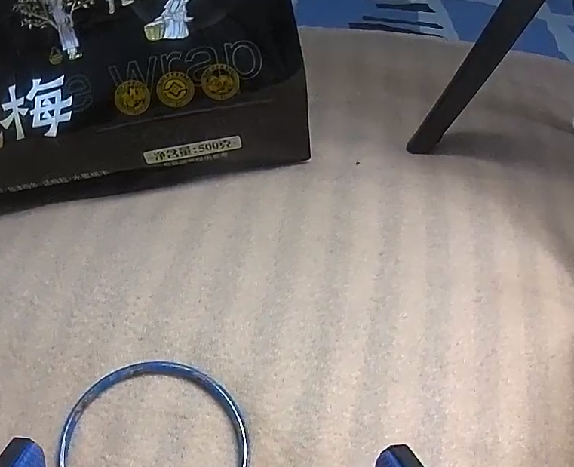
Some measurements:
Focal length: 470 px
Checking: how far is the spot at pixel (414, 425) from my camera right now? Measure in centimetres. Just the number.
Answer: 14.6
What distance separates the spot at pixel (237, 189) from the camera? Measure in centimetres. Just the number.
Answer: 22.7
How far from the camera would you say the spot at pixel (5, 334) is? Measure in centimetres. Just the number.
Answer: 17.8
